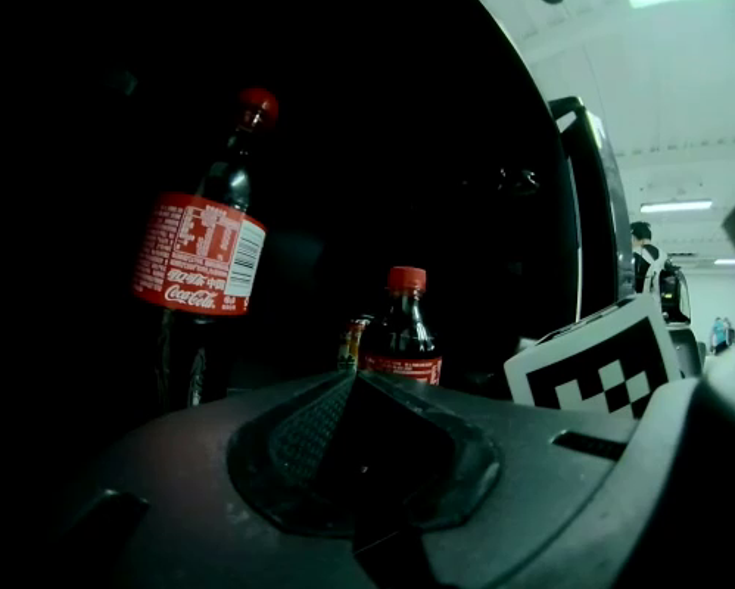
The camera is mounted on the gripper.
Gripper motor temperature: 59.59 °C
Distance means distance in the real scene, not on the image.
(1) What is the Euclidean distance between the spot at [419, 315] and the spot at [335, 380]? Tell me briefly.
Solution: The distance is about 84 mm.
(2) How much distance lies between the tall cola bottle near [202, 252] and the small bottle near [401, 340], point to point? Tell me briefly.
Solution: roughly 127 mm
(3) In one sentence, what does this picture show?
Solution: A wrist-mounted or gripper camera looks over a dark gripper at red-capped cola bottles in a dark space, with a black-and-white patterned marker and a bright room with people to the right.
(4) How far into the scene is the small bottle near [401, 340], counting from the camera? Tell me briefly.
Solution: Around 151 mm.
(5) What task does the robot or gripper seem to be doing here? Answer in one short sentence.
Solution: It seems to be reaching towards drinks in a dark space, perhaps to pick one up.
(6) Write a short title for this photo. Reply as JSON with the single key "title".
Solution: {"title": "Red-Capped Cola Bottles in a Dark Space"}
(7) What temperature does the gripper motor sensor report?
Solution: 59.59 °C
